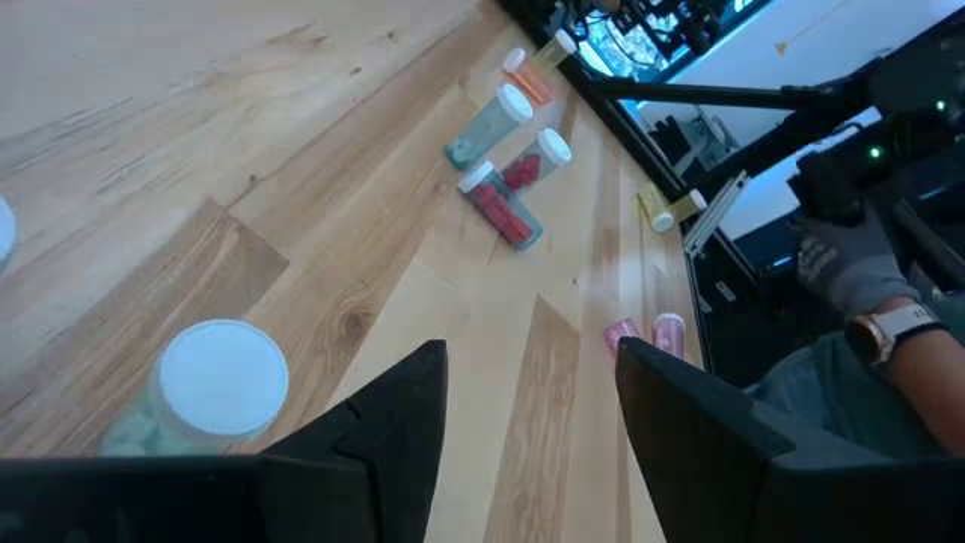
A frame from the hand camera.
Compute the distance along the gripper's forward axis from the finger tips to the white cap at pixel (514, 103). Close to 22.8 centimeters.
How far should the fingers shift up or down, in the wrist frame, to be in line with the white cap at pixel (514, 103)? That's 5.3 centimeters up, gripper frame.
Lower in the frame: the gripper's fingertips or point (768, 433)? Point (768, 433) is lower in the frame.
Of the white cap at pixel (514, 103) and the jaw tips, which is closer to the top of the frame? The white cap at pixel (514, 103) is closer to the top edge than the jaw tips.
